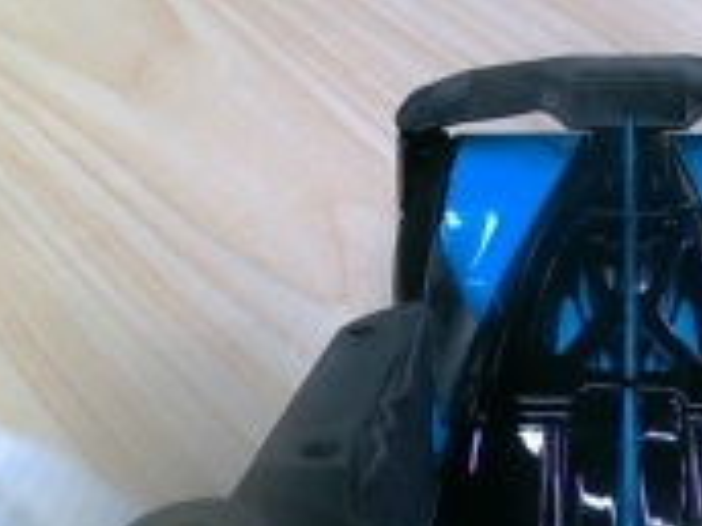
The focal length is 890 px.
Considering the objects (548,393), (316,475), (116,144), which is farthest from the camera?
(116,144)

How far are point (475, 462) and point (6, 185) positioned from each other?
140 millimetres

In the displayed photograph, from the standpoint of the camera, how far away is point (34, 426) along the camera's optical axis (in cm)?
15.9

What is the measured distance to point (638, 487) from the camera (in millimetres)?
81

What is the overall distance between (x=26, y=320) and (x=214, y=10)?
0.09 m

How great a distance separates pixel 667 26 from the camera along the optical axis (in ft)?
0.60

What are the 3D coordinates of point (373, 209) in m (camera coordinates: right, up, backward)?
(0.005, 0.010, -0.171)

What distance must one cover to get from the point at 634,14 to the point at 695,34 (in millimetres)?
15

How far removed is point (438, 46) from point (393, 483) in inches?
5.49

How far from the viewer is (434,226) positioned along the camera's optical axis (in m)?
0.11

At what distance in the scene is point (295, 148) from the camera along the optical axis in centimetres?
18.7

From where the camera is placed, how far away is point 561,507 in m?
0.08

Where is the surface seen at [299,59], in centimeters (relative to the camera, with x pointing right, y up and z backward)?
(-1.0, 4.4, -20.4)

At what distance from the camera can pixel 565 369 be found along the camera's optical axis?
9.2cm

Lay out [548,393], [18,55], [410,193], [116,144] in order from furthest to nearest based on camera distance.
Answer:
[18,55], [116,144], [410,193], [548,393]

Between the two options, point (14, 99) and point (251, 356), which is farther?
point (14, 99)

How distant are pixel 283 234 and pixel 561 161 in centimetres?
7.0

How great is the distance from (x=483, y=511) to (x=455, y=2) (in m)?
0.15

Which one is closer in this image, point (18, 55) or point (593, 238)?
point (593, 238)

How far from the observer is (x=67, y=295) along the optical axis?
0.18 meters

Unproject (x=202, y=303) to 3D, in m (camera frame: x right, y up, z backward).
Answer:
(-0.025, -0.007, -0.167)

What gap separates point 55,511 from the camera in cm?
14.8

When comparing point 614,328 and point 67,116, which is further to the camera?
point 67,116
